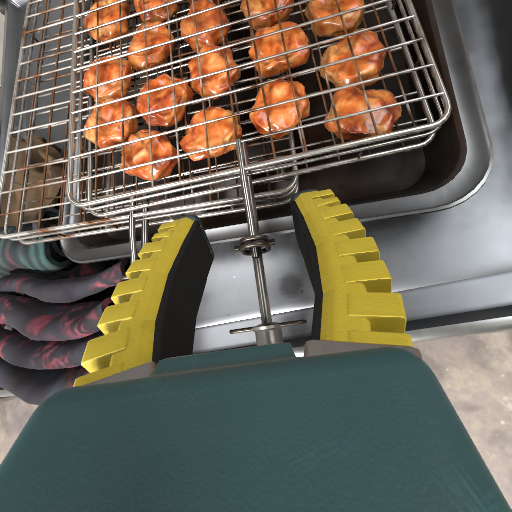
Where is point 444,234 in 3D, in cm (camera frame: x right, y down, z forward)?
(12.4, -1.4, 17.8)

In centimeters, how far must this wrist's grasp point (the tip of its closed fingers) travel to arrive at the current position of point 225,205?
6.1

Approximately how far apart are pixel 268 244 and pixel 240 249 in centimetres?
1.6

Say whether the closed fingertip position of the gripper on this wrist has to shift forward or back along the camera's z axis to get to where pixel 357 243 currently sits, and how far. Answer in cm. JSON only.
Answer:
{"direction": "back", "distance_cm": 5.2}

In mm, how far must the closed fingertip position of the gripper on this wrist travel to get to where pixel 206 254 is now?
25

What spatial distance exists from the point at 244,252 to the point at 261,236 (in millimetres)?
16

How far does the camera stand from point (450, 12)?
0.17 metres

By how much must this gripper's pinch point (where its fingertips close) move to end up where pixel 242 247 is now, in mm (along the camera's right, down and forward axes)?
(-4, 7, 11)

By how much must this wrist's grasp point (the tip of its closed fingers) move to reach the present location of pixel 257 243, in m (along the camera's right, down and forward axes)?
(0.004, 0.005, 0.009)

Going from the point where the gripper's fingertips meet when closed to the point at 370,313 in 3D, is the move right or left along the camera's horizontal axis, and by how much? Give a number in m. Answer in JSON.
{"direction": "right", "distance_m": 0.031}

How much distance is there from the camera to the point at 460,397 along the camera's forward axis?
2.791 ft

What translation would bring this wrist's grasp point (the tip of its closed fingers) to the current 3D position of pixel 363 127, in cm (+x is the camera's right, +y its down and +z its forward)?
(6.8, -6.5, 2.2)

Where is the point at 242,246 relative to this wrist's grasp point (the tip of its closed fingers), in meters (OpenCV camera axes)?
(-0.004, 0.007, 0.011)

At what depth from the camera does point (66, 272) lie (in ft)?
0.88

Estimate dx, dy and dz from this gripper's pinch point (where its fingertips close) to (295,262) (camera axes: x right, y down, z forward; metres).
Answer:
(0.033, 0.017, 0.065)

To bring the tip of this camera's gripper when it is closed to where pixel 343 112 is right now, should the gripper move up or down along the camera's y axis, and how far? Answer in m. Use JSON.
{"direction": "up", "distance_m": 0.075}

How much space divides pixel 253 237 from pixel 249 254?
0.060ft

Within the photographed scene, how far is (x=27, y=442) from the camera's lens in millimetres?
48

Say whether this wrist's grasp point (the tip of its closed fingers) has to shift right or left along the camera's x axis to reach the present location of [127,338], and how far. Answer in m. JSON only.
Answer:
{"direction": "left", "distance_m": 0.034}

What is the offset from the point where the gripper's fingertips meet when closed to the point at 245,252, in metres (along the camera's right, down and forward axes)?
(-0.003, 0.010, 0.021)
